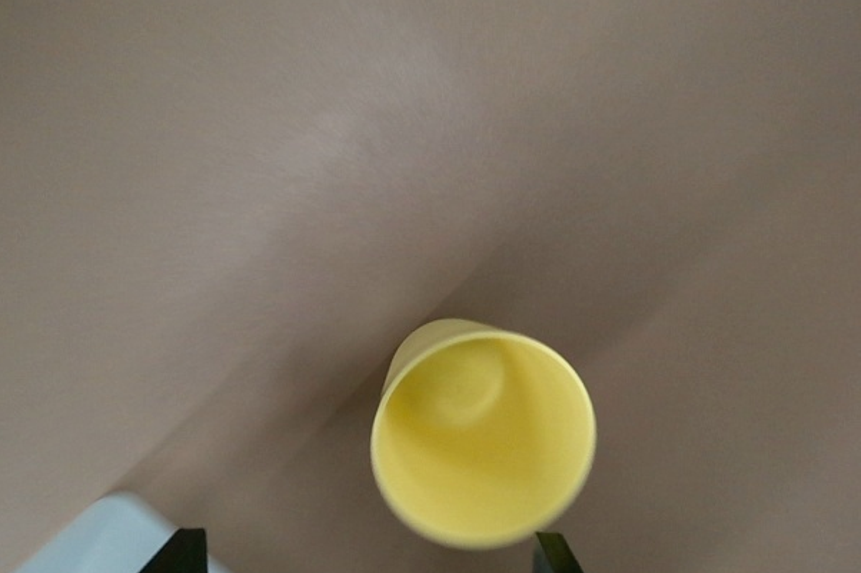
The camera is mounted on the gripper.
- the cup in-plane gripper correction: Right: 4.6 cm, up: 0.9 cm
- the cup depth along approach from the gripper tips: 10.0 cm
